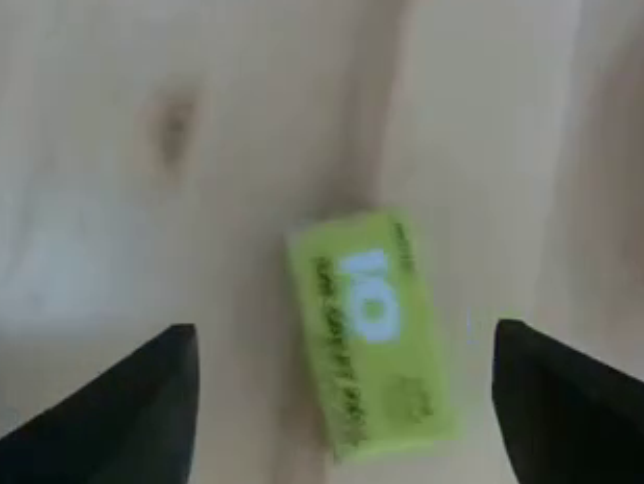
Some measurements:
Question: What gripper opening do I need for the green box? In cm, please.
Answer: 2.8 centimeters

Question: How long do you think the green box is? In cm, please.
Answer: 5.0 centimeters

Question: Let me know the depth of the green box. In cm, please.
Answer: 14.1 centimeters

